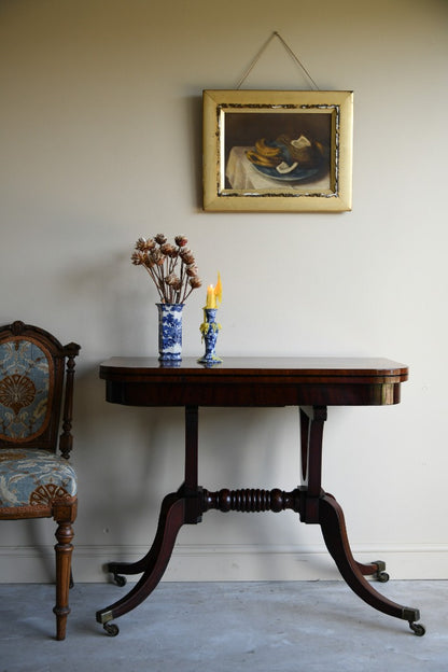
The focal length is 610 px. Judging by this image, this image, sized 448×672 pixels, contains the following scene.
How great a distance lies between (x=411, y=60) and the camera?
2713 mm

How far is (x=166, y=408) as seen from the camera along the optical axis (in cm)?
274

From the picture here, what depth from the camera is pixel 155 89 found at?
8.86 feet

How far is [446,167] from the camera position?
8.98 ft

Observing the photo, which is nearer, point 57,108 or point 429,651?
point 429,651

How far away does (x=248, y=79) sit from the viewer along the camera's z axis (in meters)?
2.70

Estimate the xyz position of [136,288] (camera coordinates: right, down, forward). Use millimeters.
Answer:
(-395, -215, 2730)

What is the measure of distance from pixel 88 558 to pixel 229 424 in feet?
2.80

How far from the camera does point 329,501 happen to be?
2348 millimetres

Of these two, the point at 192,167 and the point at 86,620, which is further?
the point at 192,167

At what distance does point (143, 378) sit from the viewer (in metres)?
2.11

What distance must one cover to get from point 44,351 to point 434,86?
6.82 feet

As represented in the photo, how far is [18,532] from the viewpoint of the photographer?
2.70 meters

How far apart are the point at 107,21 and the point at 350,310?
1.69 m

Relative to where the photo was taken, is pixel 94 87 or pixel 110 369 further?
pixel 94 87

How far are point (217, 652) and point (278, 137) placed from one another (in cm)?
207

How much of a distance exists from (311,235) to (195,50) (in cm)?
97

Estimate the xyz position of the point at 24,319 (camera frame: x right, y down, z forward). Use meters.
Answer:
(-0.90, -0.07, 2.73)

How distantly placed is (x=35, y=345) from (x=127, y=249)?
583 mm

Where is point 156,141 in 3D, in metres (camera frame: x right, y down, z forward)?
(-0.30, -0.87, 2.71)

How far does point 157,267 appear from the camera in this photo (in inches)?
105
